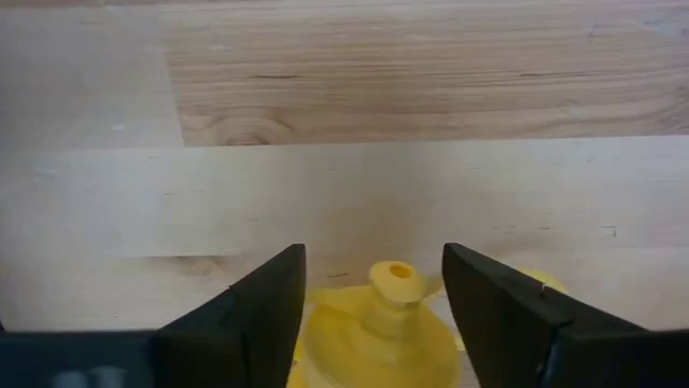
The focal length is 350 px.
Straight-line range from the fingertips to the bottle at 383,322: 2 cm.
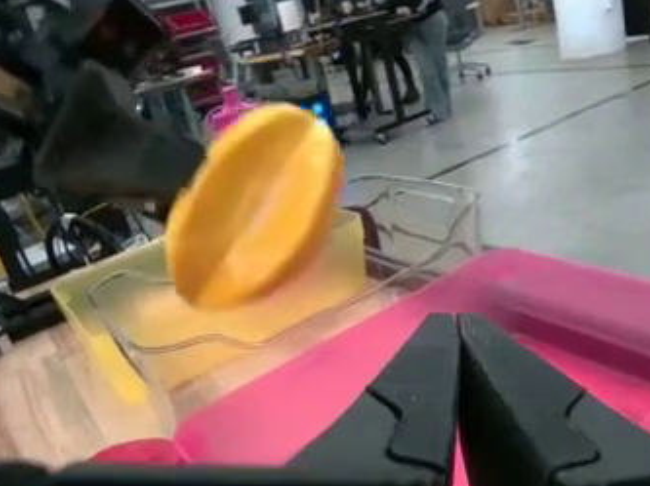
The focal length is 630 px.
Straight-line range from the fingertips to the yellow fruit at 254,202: 20 cm.
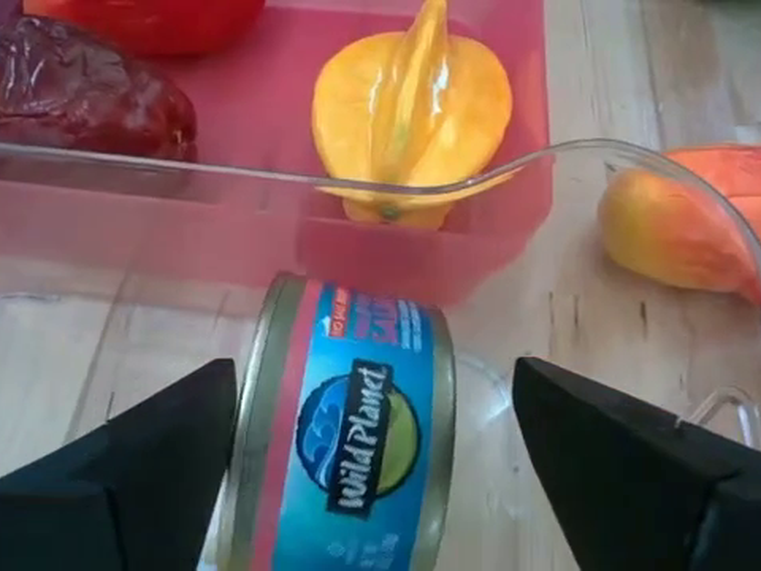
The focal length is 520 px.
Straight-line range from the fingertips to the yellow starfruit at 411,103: 10 cm.
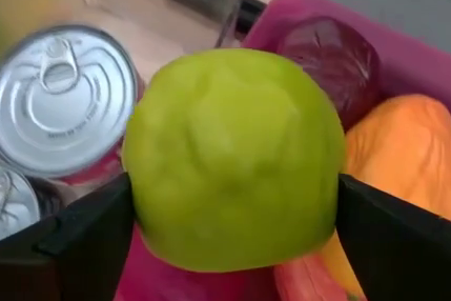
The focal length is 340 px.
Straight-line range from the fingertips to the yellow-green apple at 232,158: 3 cm.
